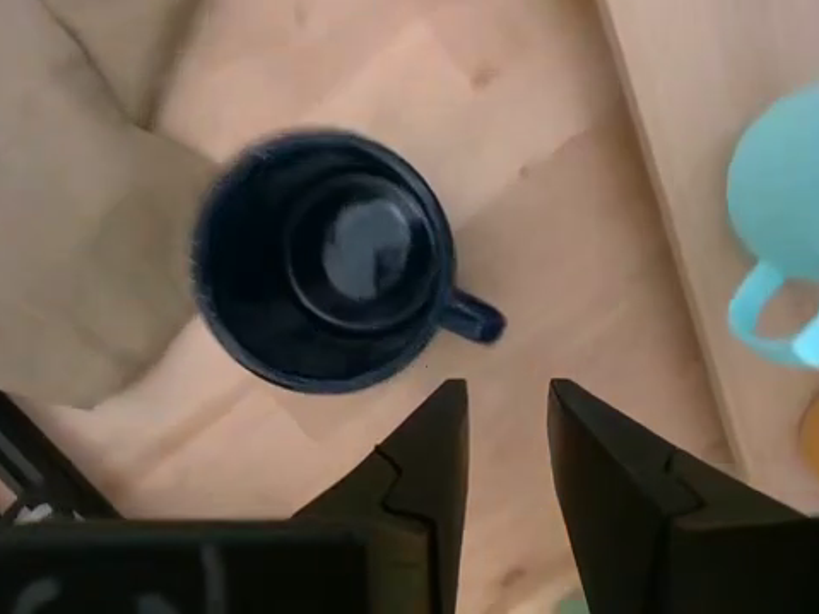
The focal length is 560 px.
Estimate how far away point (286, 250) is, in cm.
25.6
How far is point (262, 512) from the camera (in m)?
0.32
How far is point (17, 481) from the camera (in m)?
0.30
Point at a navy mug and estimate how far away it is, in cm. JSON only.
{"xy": [322, 260], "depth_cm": 26.8}
